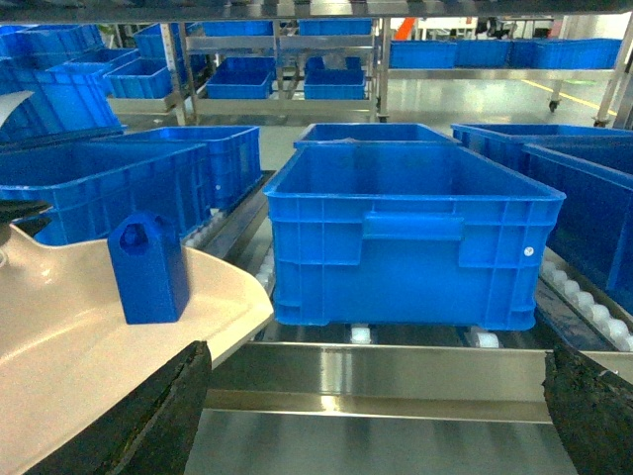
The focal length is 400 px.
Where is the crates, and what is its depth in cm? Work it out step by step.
Pixel: (410, 233)
Endpoints: (271, 223), (552, 229)
Apparent span = sqrt((552 - 271)^2 + (229 - 223)^2) = 281 px
Real span ≈ 30.2 cm
Distance = focal length * real span / apparent span = 400 * 30.2 / 281 = 43.0 cm
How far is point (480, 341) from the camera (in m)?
0.464
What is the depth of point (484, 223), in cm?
41.5
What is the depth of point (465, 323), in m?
0.478
